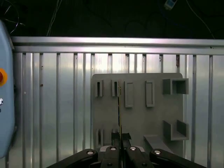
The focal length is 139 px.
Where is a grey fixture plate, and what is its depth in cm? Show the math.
Pixel: (139, 115)
Opposite edges: (91, 114), (182, 114)
Size in pixels = 182 − 91 = 91 px
Actual size ≈ 20.9 cm
Distance = focal length × actual size ÷ size in pixels = 139 × 20.9 ÷ 91 = 31.9 cm
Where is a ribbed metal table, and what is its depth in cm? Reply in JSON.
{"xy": [52, 105], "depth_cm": 32.2}
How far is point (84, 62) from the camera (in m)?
0.323
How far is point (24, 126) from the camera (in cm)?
32.1
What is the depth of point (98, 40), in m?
0.320
